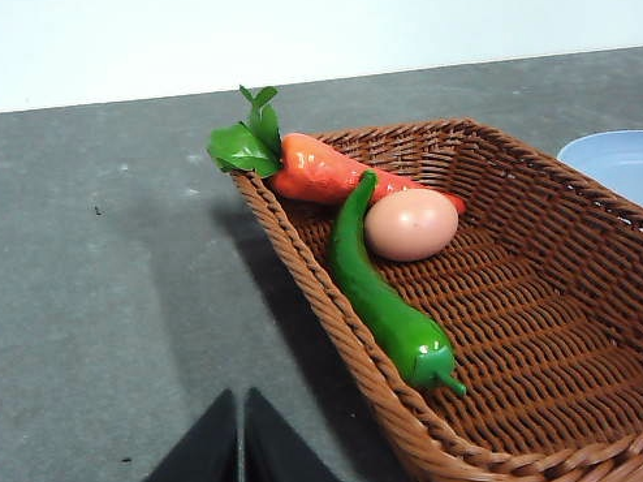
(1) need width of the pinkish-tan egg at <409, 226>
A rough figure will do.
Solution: Probably around 5 centimeters.
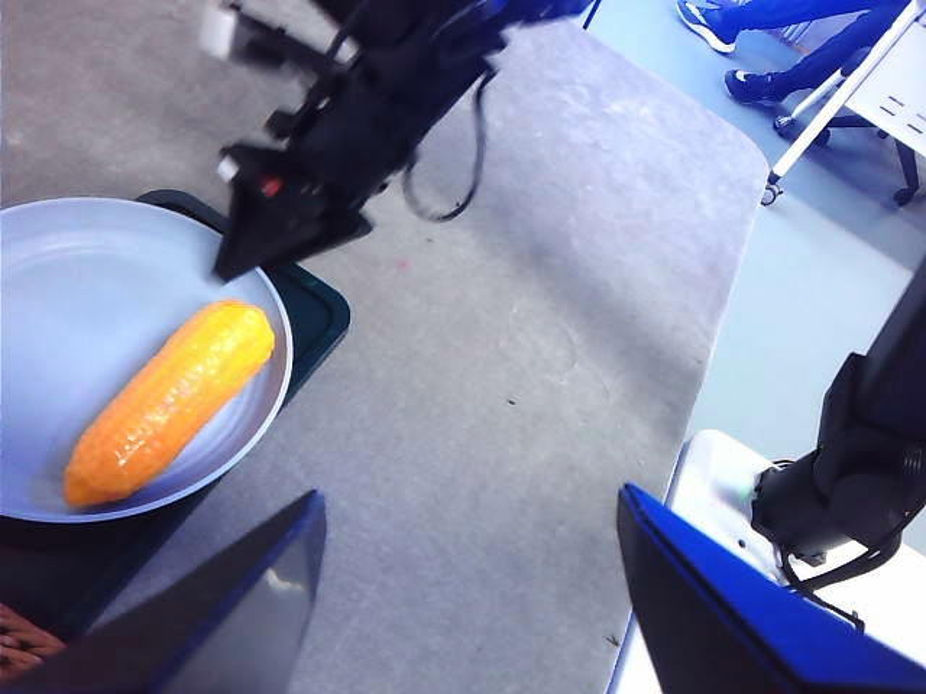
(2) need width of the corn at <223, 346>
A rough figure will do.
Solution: Probably around 4 centimeters.
